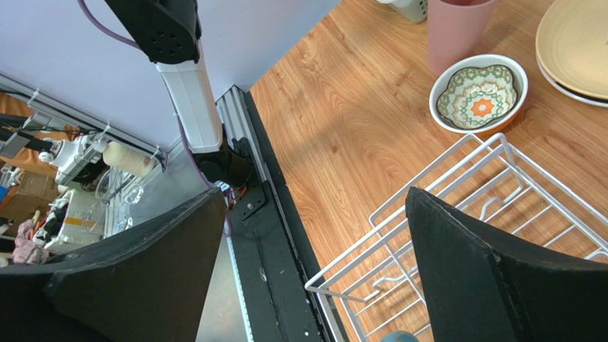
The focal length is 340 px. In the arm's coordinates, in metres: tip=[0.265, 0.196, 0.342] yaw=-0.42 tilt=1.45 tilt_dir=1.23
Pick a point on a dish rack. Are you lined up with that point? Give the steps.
Dish rack: pixel (497, 202)
Where the gripper would land if lowered vertically: (472, 296)
Gap right in the picture ≈ 0.054 m
Gap up in the picture ≈ 0.102 m
Picture right, in the arm's axes = (cos(yaw), sin(yaw)) = (cos(-0.42), sin(-0.42)) = (0.913, -0.408)
Picture up, in the arm's axes = (-sin(yaw), cos(yaw)) = (0.408, 0.913)
Move = gap right × picture right + gap up × picture up = 0.054 × (0.913, -0.408) + 0.102 × (0.408, 0.913) = (0.091, 0.071) m
New position = tip + move = (0.265, 0.196) + (0.091, 0.071) = (0.356, 0.267) m
Length of the move = √(0.091² + 0.071²) = 0.115 m
Lined up (within 0.02 m)? 0.115 ≥ 0.02, so no
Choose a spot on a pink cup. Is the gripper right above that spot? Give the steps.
Pink cup: pixel (460, 10)
Where the gripper would land if lowered vertically: (472, 296)
Gap right in the picture ≈ 0.083 m (measured in the arm's xy plane; from this camera angle, the point appears left of the landing spot)
Gap up in the picture ≈ 0.303 m
Picture right, in the arm's axes = (cos(yaw), sin(yaw)) = (cos(-0.42), sin(-0.42)) = (0.913, -0.408)
Picture up, in the arm's axes = (-sin(yaw), cos(yaw)) = (0.408, 0.913)
Move = gap right × picture right + gap up × picture up = 0.083 × (0.913, -0.408) + 0.303 × (0.408, 0.913) = (0.199, 0.243) m
New position = tip + move = (0.265, 0.196) + (0.199, 0.243) = (0.464, 0.439) m
Length of the move = √(0.199² + 0.243²) = 0.314 m
Lined up (within 0.02 m)? 0.314 ≥ 0.02, so no
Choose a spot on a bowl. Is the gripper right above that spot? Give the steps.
Bowl: pixel (478, 90)
Where the gripper would land if lowered vertically: (472, 296)
Gap right in the picture ≈ 0.073 m
Gap up in the picture ≈ 0.258 m
Picture right, in the arm's axes = (cos(yaw), sin(yaw)) = (cos(-0.42), sin(-0.42)) = (0.913, -0.408)
Picture up, in the arm's axes = (-sin(yaw), cos(yaw)) = (0.408, 0.913)
Move = gap right × picture right + gap up × picture up = 0.073 × (0.913, -0.408) + 0.258 × (0.408, 0.913) = (0.172, 0.206) m
New position = tip + move = (0.265, 0.196) + (0.172, 0.206) = (0.437, 0.402) m
Length of the move = √(0.172² + 0.206²) = 0.268 m
Lined up (within 0.02 m)? 0.268 ≥ 0.02, so no
